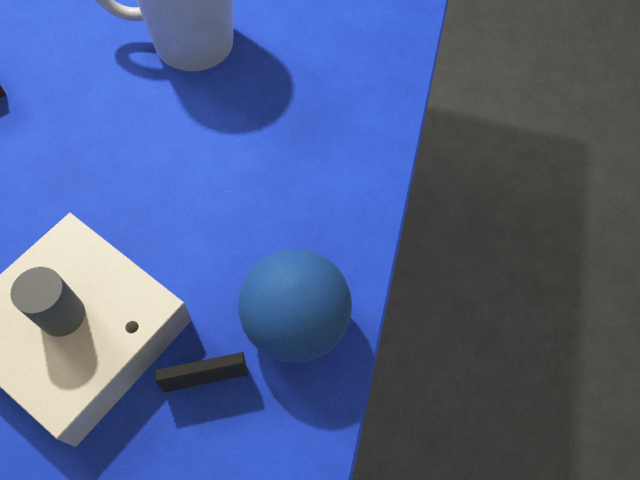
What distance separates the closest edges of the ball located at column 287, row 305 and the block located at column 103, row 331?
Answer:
3 cm
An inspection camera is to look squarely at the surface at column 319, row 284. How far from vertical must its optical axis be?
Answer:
23°
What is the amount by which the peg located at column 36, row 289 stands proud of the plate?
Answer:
4 cm
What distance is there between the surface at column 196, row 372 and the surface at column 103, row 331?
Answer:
6 cm
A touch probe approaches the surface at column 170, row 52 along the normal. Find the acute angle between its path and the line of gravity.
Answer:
85°
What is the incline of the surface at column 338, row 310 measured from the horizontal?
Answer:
52°
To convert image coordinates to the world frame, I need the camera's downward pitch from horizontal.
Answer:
64°
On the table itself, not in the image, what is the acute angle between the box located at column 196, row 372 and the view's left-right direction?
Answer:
13°
